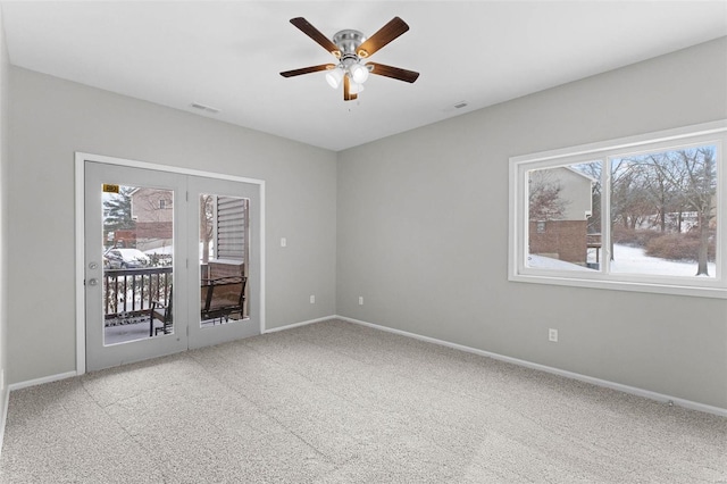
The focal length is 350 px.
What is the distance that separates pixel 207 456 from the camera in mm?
2090

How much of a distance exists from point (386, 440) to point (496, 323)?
201cm

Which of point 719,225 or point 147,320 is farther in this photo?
point 147,320

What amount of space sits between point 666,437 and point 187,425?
3168 mm

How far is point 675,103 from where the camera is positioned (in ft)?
8.92

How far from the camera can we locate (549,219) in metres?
3.54

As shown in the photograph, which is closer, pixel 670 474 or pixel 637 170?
pixel 670 474

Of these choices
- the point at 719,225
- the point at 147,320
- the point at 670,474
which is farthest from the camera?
the point at 147,320

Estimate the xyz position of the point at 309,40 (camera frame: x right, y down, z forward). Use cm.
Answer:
(-39, -148, 258)

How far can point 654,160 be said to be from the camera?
2928 millimetres

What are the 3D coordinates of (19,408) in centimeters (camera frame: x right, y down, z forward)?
(-254, 123, 261)

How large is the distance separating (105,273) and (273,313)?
1998mm

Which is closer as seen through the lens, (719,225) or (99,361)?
(719,225)

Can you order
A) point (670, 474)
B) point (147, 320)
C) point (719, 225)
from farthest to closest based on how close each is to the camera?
point (147, 320) → point (719, 225) → point (670, 474)

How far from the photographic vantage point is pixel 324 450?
7.06 feet

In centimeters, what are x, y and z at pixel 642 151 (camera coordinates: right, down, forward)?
(233, -75, 294)

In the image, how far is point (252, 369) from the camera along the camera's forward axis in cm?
344

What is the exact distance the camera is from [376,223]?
16.5 ft

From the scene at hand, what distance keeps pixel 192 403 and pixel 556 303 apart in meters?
3.29

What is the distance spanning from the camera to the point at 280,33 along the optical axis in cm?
251

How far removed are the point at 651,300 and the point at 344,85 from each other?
2.97m

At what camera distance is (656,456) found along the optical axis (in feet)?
6.90

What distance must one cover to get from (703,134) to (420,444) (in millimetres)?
3047
